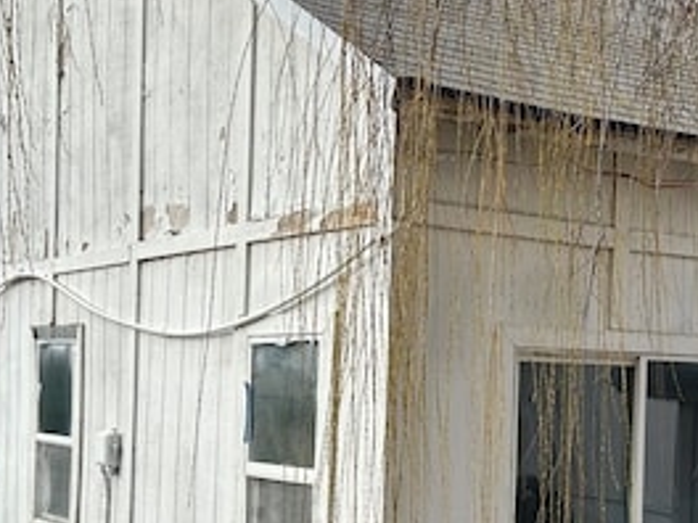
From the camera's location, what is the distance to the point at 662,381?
6546 millimetres

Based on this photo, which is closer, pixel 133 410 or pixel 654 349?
pixel 654 349

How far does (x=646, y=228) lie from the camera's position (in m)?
6.06

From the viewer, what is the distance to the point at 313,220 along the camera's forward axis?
20.8 ft

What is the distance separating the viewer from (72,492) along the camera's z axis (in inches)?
338

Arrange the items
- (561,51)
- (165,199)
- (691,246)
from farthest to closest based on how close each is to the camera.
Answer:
(165,199) → (691,246) → (561,51)

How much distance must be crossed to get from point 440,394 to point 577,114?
2.63 metres

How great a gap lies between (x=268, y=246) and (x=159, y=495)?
177 centimetres

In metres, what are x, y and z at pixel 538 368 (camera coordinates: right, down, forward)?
(0.87, 0.49, 6.02)

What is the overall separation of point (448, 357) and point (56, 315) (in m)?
4.02

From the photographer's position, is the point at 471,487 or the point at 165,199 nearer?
the point at 471,487

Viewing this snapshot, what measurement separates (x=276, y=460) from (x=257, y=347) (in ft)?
1.99

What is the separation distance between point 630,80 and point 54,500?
22.1 feet

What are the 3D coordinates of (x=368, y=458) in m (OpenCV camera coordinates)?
(0.09, 0.87, 5.77)

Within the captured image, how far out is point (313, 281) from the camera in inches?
248

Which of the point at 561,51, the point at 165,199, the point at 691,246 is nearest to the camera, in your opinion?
the point at 561,51

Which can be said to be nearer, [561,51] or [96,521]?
[561,51]

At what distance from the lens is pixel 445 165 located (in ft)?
19.3

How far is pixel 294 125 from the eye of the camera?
648 cm

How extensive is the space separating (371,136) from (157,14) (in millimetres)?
4170

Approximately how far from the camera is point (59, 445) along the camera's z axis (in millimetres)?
8963

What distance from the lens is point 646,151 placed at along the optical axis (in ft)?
11.8

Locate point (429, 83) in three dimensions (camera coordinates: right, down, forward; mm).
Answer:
(207, -446, 3382)
